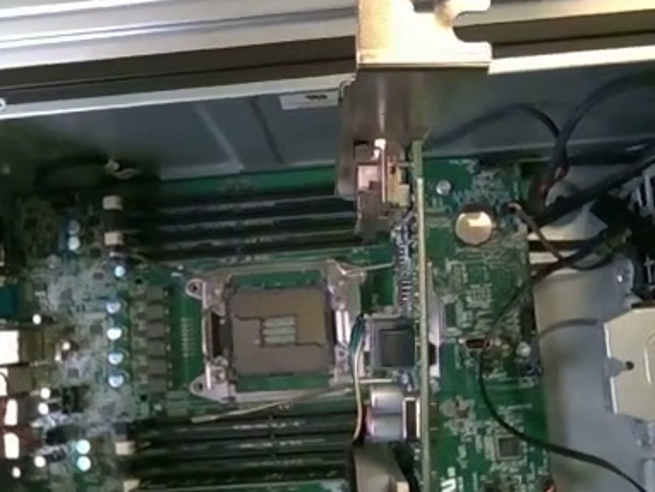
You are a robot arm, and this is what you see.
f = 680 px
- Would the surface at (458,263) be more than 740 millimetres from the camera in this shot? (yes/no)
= no
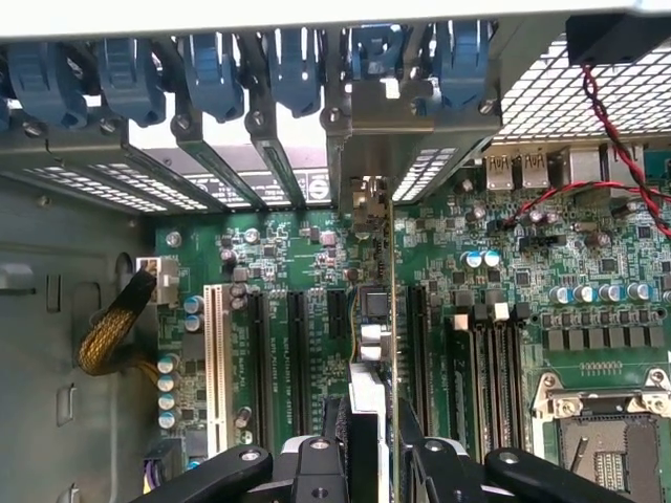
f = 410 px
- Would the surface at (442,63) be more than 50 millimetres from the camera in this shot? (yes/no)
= yes
